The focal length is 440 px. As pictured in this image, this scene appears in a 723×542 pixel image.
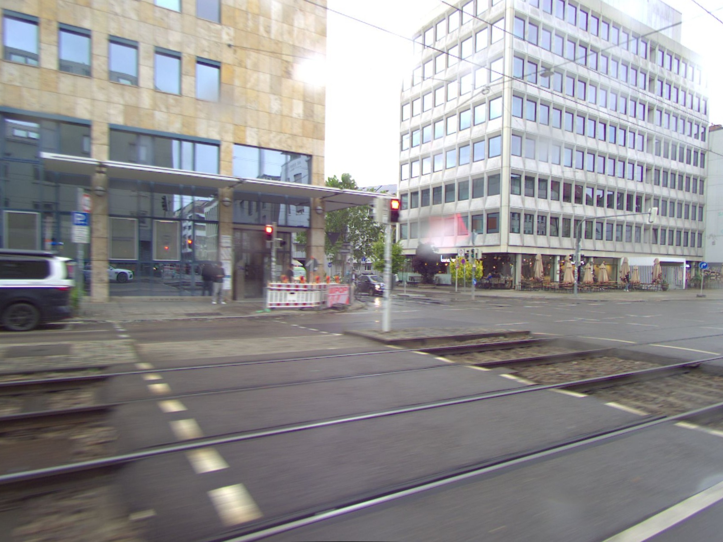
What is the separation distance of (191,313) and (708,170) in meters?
69.1

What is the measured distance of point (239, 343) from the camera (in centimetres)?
888

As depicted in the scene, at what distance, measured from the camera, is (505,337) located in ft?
37.0

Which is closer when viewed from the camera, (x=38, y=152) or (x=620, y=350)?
(x=620, y=350)

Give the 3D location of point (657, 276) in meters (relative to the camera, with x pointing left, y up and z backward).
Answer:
(-29.90, -0.54, -45.90)

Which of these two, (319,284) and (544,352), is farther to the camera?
(319,284)

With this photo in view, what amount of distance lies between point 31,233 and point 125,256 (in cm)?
320

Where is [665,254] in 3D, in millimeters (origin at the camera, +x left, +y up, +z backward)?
(-32301, 1744, -48326)

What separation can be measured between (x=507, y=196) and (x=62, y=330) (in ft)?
118

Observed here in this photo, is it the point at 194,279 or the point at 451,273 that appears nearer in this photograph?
the point at 194,279

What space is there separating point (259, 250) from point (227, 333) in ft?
42.7

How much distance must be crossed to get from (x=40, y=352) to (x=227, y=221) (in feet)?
43.3

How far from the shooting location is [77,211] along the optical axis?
44.1 ft

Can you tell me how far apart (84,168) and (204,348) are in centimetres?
1187

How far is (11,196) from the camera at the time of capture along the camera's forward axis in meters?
15.7

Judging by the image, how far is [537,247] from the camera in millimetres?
42225

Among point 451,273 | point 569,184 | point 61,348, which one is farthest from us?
point 569,184

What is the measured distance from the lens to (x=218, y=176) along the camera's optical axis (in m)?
17.1

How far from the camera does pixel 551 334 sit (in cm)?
1121

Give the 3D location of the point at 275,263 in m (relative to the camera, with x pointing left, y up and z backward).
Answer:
(4.69, 0.37, -24.23)

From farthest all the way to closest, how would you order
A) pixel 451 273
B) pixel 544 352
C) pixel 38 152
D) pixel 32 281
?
pixel 451 273 → pixel 38 152 → pixel 32 281 → pixel 544 352

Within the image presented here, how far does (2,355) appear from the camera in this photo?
267 inches

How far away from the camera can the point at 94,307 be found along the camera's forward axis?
14987 millimetres
